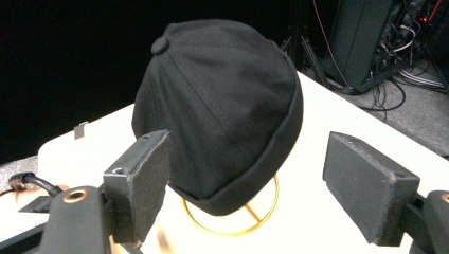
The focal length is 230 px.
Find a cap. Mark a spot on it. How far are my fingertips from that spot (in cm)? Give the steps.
Where the fingertips would meet: pixel (242, 140), depth ~ 11.2 cm
Cap: pixel (222, 106), depth ~ 16.9 cm
Forward = object depth - fingertip depth = 16.9 - 11.2 = 5.7 cm
Right of the fingertips ~ -1.0 cm
Down from the fingertips ~ -2.2 cm
Straight-line distance = sqrt(forward**2 + right**2 + down**2) = sqrt(5.7**2 + (-1.0)**2 + (-2.2)**2) = 6.2 cm
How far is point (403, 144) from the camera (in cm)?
38.7
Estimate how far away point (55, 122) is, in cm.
109.1
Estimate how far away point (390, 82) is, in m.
1.48
